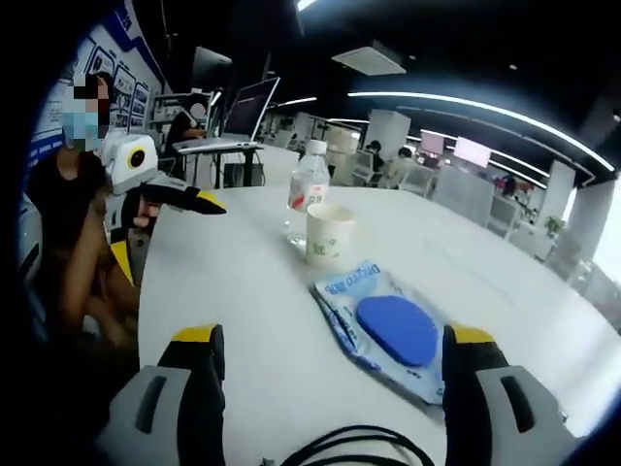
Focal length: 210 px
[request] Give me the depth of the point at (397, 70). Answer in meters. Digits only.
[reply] 2.44
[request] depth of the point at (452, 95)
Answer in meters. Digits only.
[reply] 2.62
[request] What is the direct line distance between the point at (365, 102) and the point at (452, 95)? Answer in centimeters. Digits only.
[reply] 258
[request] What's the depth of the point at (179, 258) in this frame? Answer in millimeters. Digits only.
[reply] 257
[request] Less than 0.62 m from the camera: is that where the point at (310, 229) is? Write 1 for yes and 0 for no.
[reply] 1
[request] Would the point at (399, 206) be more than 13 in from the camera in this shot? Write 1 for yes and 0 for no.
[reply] 1
